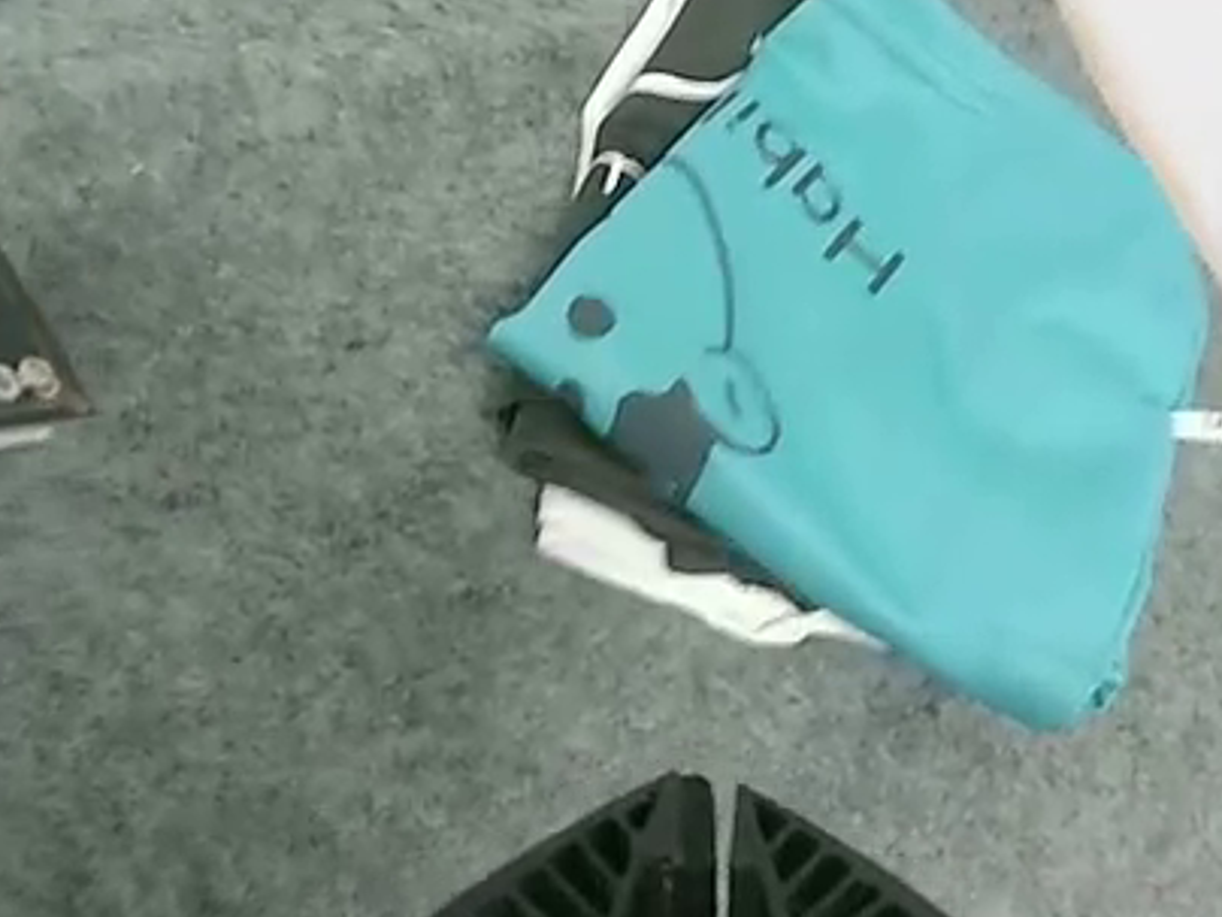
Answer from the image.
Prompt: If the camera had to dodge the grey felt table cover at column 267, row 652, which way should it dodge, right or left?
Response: Right

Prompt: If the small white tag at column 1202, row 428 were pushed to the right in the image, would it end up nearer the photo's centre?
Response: No

